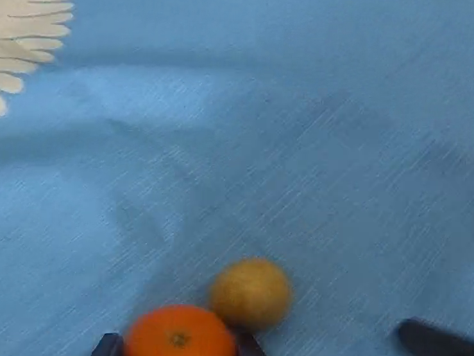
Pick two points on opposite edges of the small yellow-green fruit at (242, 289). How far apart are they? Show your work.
Actual size: about 2.7 cm
Endpoints: (216, 276), (287, 312)
Apparent size = sqrt((287 - 216)^2 + (312 - 276)^2) = 80 px
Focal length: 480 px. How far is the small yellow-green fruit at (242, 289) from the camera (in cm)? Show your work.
Distance from the camera = focal length * actual size / apparent size = 480 * 2.7 / 80 = 16.2 cm
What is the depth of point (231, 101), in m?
0.214
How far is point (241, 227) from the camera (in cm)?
18.2
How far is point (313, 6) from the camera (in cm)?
25.9
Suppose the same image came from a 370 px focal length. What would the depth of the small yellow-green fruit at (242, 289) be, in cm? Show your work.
Distance from the camera = focal length * actual size / apparent size = 370 * 2.7 / 80 = 12.5 cm
